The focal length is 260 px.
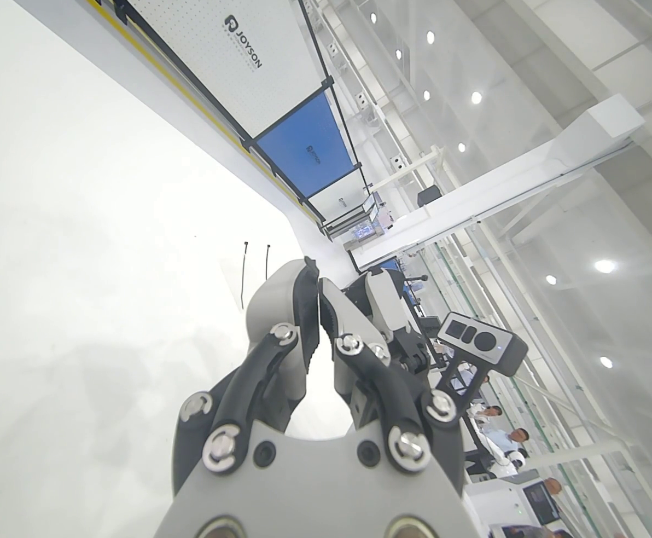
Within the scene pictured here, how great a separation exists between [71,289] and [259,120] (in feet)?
8.29

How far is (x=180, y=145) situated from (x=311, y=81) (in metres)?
2.24

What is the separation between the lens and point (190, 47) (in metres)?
1.60

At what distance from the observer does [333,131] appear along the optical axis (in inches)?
107.43

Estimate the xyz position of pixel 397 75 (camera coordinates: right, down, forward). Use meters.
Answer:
(1.382, -3.733, 4.929)

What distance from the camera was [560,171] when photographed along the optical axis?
2781mm

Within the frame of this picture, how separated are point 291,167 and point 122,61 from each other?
1799 mm

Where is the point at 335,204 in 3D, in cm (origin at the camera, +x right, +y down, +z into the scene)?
(15.6, -105.4, 412.1)

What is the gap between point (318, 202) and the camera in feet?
12.61

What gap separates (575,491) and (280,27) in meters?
7.20

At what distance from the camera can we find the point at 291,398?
0.320ft

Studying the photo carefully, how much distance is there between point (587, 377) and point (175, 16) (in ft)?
20.51

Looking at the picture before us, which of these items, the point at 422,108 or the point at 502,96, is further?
the point at 422,108

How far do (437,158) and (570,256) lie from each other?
2.55 metres

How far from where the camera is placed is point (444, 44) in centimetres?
385.9

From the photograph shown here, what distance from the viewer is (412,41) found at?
433.1cm

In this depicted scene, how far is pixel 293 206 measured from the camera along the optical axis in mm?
3167

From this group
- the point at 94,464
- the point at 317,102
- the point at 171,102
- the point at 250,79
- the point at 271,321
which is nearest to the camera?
the point at 271,321

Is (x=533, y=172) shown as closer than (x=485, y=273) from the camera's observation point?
Yes

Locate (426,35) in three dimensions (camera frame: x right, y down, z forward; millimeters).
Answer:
(1605, -3738, 4077)

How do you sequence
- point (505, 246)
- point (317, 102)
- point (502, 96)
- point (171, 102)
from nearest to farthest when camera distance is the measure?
1. point (171, 102)
2. point (317, 102)
3. point (502, 96)
4. point (505, 246)

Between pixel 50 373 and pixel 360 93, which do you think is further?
pixel 360 93

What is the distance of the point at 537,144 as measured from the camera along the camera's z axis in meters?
3.20
